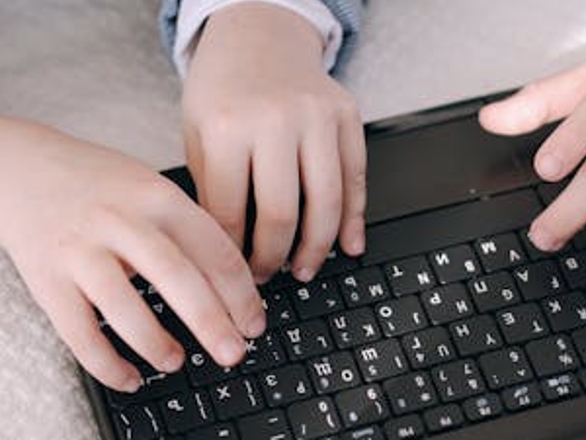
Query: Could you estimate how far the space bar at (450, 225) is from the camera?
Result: Looks like 28.1 in.
